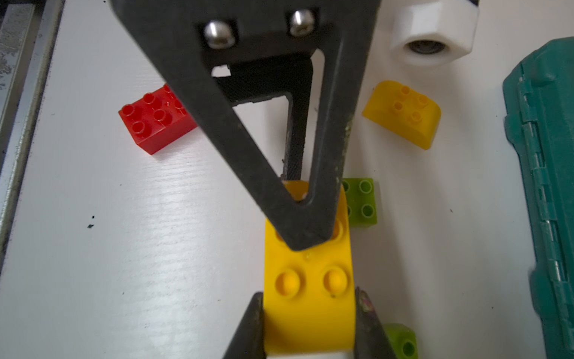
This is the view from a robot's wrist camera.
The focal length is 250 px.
- I'm checking: the yellow brick at (x=401, y=114) further than 100 millimetres from the camera?
- yes
- I'm checking: pixel (x=511, y=114) further than 300 millimetres from the camera?
- no
- I'm checking: pixel (x=26, y=37) further than 200 millimetres from the camera?
- yes
- I'm checking: pixel (x=488, y=203) further than 100 millimetres from the camera?
- yes
- I'm checking: pixel (x=470, y=131) further than 150 millimetres from the camera?
- yes
- I'm checking: pixel (x=27, y=223) further than 300 millimetres from the camera?
- no
- Taking depth into account, what's the distance between the yellow brick at (x=401, y=114) and pixel (x=511, y=114)?
- 99 millimetres
